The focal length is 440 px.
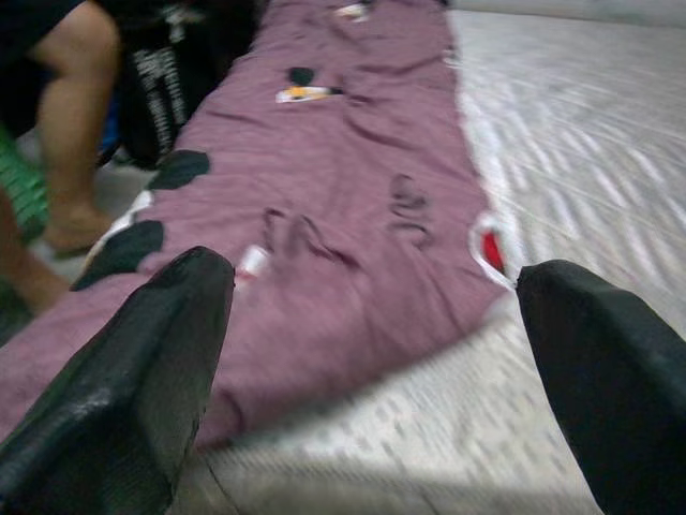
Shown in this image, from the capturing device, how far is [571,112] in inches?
29.75

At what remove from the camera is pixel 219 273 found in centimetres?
9.1

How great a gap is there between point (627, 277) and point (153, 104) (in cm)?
114.0

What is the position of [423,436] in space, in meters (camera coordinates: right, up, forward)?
(0.059, -0.131, 0.312)

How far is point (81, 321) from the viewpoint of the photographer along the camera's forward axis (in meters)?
0.341

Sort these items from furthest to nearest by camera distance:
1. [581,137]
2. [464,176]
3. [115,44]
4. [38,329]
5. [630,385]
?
[115,44]
[581,137]
[464,176]
[38,329]
[630,385]

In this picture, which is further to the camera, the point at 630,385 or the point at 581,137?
the point at 581,137

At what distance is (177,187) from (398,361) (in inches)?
13.02

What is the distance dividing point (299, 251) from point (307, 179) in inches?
6.68

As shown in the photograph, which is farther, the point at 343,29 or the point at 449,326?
the point at 343,29

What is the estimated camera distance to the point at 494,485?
11.40 inches

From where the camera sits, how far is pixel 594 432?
2.87 inches

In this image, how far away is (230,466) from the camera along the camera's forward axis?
0.945 ft

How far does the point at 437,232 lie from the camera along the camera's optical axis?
1.429 ft

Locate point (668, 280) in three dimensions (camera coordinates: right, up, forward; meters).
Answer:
(0.337, -0.028, 0.448)

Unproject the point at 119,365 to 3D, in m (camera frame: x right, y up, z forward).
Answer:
(-0.029, -0.015, 0.058)

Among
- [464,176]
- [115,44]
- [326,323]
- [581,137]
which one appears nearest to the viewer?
[326,323]

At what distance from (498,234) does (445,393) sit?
7.51 inches

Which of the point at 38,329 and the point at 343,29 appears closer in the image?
the point at 38,329

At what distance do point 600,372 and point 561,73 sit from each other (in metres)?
1.008

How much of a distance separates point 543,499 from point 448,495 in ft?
0.205

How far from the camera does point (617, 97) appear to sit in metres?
0.817

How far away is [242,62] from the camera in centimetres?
83.1
